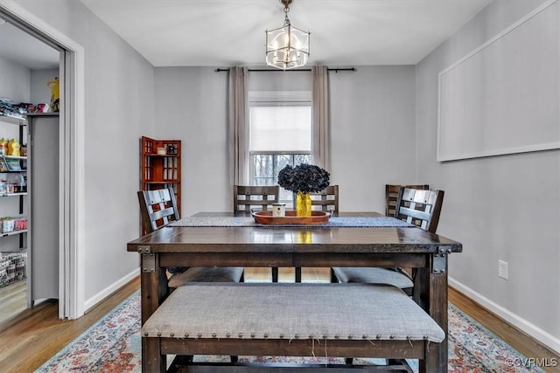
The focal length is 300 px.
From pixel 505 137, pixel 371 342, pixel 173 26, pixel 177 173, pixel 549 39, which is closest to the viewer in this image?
pixel 371 342

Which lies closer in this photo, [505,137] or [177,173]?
[505,137]

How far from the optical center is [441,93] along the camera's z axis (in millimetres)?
3242

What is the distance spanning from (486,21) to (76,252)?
3.85 metres

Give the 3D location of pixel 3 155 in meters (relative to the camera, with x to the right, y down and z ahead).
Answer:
(-3.21, -0.36, 3.53)

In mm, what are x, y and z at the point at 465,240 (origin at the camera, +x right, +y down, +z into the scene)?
(1746, 509, 2850)

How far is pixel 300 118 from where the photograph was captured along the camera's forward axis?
397 cm

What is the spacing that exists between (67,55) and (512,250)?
3735 millimetres

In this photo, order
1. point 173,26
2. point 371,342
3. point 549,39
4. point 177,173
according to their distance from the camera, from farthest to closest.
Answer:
point 177,173, point 173,26, point 549,39, point 371,342

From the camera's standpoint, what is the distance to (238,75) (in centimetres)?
385

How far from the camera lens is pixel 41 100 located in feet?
13.1

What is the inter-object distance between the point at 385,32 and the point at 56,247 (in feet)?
11.8

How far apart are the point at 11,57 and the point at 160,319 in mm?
4162

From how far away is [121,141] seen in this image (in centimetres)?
313

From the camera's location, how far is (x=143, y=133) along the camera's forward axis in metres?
3.65

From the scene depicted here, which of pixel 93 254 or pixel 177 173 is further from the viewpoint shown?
pixel 177 173

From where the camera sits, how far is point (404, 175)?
12.9 ft

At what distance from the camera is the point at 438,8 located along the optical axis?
8.54ft

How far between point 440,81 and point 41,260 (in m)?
4.13

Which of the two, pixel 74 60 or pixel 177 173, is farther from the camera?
pixel 177 173

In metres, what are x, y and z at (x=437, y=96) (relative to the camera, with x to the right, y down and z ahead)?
(1.73, -0.99, 3.32)

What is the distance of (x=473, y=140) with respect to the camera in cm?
271

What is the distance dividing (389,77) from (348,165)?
4.11 feet
